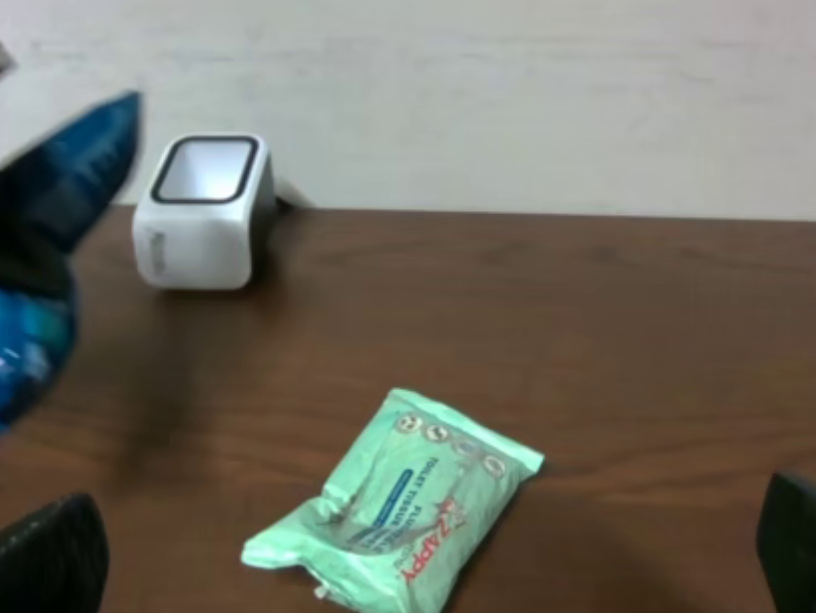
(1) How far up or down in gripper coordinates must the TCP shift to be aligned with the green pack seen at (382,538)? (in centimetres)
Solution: down: 11.9
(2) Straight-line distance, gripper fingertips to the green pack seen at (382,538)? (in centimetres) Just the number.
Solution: 17.3
